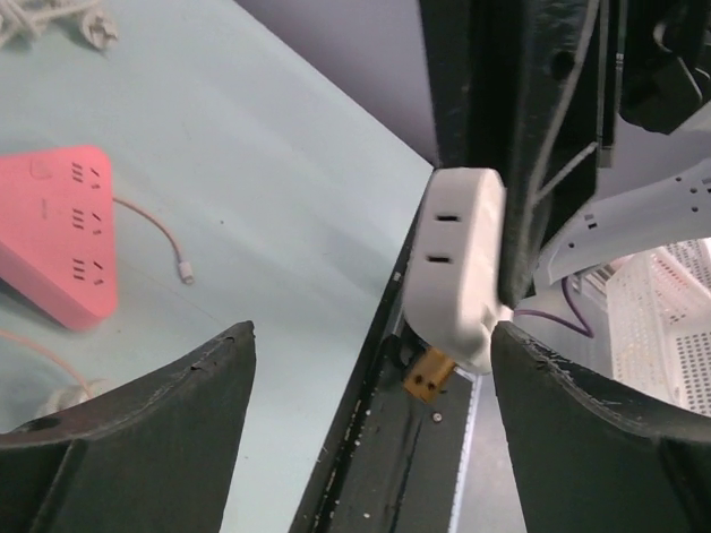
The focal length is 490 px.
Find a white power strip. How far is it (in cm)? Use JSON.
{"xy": [455, 310], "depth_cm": 13.0}
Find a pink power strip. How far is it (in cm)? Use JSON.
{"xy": [18, 206], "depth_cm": 32.2}
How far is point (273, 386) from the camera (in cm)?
42.9
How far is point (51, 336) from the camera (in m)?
0.348
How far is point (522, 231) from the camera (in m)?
0.162
